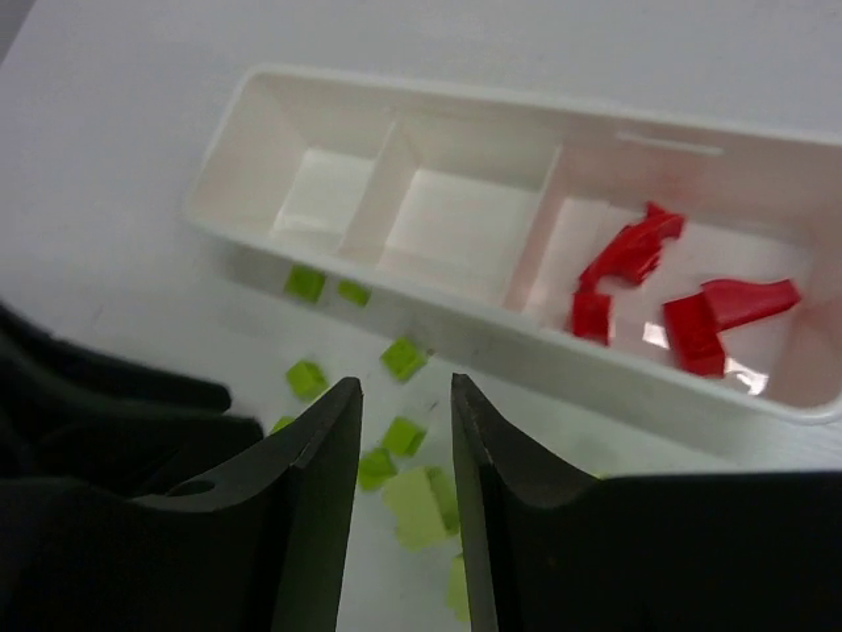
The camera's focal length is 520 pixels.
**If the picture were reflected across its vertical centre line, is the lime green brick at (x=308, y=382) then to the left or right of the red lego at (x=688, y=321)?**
right

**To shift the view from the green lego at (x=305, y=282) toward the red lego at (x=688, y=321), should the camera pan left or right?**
right

